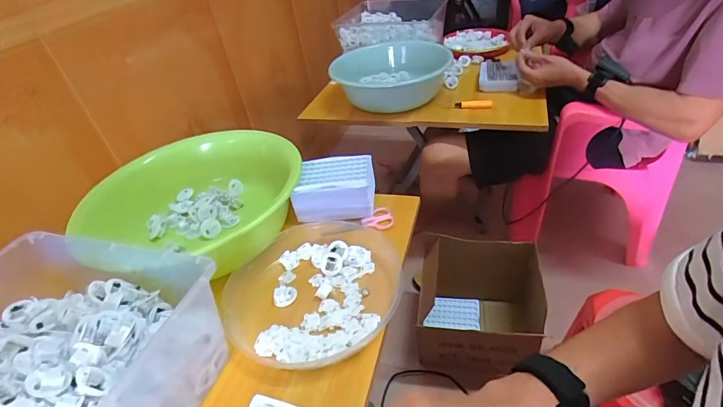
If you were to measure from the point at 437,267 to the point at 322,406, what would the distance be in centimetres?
61.0

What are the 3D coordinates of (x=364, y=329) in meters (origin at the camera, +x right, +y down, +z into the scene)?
(0.004, 0.155, 0.484)

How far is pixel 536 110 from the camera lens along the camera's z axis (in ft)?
2.94

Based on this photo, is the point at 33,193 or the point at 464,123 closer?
the point at 33,193

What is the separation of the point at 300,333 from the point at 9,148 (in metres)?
0.55

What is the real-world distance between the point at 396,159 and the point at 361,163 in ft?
3.92

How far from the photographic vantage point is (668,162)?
0.99 meters

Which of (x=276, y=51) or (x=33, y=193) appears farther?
(x=276, y=51)

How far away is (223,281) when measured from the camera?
0.61 metres

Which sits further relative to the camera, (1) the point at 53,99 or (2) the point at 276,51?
(2) the point at 276,51

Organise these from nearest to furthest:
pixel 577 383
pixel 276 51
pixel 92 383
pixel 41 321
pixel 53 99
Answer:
1. pixel 577 383
2. pixel 92 383
3. pixel 41 321
4. pixel 53 99
5. pixel 276 51

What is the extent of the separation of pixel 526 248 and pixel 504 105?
33.5cm

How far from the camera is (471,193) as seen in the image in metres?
1.36

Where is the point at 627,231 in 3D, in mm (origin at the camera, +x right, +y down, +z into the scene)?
(743, 78, 1081)

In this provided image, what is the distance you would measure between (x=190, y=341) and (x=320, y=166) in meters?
0.34

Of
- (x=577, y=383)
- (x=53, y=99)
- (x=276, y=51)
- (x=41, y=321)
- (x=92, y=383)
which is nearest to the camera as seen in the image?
(x=577, y=383)

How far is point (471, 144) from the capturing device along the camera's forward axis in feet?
2.92

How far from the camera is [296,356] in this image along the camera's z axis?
1.531 ft

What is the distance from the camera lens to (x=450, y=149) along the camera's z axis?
0.92m

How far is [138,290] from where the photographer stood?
47.4 centimetres

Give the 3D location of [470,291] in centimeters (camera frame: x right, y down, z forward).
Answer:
(29.2, 23.4, 104.4)

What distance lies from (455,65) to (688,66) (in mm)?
513

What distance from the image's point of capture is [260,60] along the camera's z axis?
4.097ft
